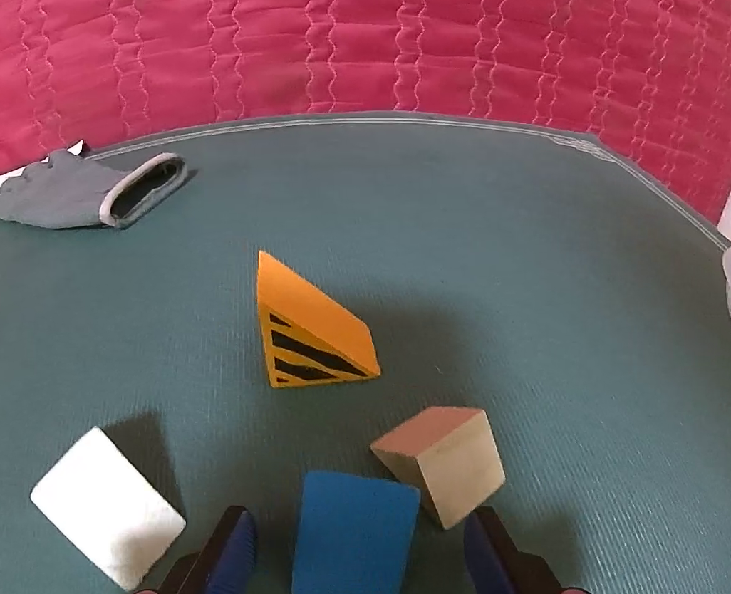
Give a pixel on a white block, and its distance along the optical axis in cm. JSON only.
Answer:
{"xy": [109, 516], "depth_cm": 9.6}

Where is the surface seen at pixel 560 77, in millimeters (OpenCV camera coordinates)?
(257, -315, 508)

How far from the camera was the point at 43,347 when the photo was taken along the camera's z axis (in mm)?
168

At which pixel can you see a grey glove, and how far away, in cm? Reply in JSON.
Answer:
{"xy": [82, 194], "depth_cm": 25.8}

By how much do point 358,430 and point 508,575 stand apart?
0.259ft

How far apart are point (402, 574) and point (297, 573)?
2.8 centimetres

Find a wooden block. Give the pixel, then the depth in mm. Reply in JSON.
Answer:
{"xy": [442, 466], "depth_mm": 117}

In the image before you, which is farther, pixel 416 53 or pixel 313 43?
pixel 416 53

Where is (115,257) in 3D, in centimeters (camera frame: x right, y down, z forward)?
(-14.3, -3.0, 22.6)

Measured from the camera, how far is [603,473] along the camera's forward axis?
0.135 metres

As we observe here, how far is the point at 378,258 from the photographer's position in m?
0.230

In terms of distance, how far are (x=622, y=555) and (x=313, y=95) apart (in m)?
0.484

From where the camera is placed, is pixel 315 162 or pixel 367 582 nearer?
pixel 367 582

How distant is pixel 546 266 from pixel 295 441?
0.177 meters

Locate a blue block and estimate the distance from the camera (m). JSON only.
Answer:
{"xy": [353, 543], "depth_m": 0.097}

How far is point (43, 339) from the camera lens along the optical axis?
17.3 centimetres

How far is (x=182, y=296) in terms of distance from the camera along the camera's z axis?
0.198 meters

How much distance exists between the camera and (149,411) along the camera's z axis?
0.145 metres

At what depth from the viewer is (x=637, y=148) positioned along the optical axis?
1.946ft

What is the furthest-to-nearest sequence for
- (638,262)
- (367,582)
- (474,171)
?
(474,171) → (638,262) → (367,582)

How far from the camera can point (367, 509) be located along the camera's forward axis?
0.325 ft
